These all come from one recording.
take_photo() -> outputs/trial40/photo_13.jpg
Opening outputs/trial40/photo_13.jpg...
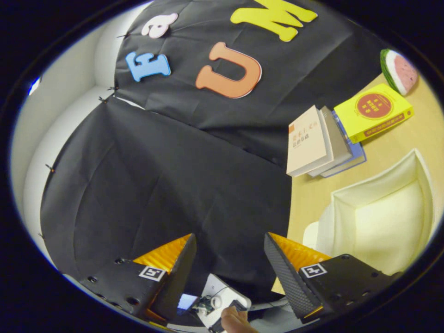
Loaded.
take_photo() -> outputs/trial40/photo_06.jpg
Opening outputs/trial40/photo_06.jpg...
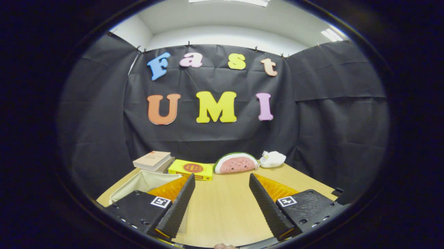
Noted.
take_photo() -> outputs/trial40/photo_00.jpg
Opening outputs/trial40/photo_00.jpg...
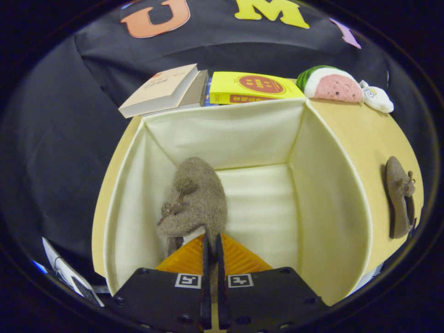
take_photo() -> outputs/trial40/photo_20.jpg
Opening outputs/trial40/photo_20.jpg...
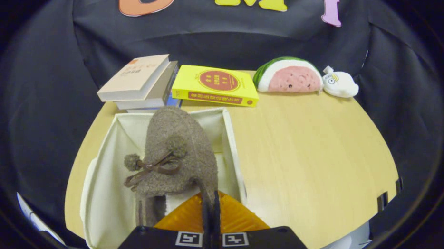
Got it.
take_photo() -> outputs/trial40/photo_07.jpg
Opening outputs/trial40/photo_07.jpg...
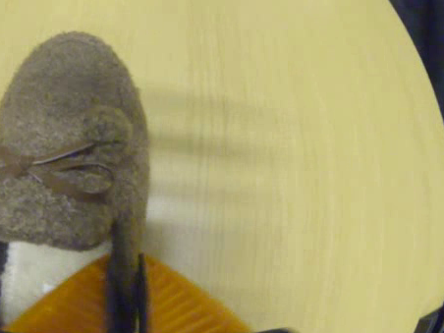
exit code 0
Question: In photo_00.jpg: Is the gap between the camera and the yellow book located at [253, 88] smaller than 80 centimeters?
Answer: yes

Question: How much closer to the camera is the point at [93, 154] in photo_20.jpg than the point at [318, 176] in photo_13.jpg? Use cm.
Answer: 16.9 centimeters

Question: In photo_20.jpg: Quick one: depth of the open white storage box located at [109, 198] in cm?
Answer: 15.3 centimeters

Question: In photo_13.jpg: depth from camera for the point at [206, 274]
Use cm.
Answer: 69.5 centimeters

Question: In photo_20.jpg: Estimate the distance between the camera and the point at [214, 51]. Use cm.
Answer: 68.9 centimeters

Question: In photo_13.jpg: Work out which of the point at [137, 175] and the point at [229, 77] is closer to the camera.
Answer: the point at [229, 77]

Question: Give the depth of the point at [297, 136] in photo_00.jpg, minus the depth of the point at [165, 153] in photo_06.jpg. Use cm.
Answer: -52.4 centimeters

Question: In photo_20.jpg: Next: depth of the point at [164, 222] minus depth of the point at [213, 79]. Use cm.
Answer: -40.4 centimeters

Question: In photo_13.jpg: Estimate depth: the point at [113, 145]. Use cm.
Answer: 84.4 centimeters

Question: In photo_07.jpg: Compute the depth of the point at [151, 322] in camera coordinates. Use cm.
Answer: 9.2 centimeters

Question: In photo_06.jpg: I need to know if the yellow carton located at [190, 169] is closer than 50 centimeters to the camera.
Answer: no

